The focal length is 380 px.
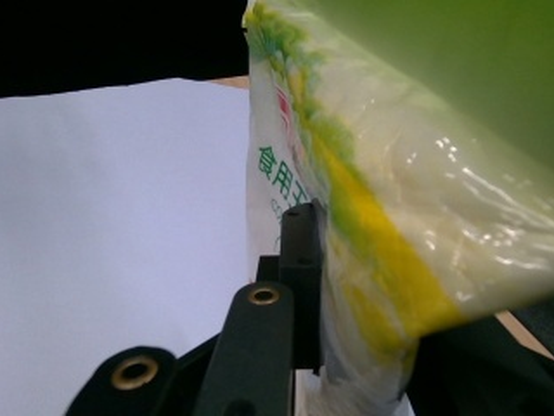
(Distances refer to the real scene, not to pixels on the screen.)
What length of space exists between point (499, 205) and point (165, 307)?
323 millimetres

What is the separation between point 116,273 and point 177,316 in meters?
0.073

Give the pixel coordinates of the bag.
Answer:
(385,193)

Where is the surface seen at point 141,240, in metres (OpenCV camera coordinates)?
(-0.135, 0.032, 0.386)

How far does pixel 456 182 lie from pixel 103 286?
34.6 centimetres

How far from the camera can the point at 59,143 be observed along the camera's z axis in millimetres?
463

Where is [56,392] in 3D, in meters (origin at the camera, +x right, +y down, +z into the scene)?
(-0.161, 0.135, 0.284)

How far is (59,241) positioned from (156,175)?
125 mm

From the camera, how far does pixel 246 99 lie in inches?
23.20

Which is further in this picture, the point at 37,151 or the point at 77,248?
the point at 37,151

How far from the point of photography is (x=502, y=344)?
0.061 meters

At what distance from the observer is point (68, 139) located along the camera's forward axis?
18.44 inches

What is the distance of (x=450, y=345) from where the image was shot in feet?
0.201

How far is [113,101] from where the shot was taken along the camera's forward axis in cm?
53.3

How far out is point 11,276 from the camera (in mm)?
341

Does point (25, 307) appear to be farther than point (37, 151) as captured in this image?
No

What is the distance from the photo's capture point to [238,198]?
44.4cm

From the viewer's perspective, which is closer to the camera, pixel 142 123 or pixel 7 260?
pixel 7 260
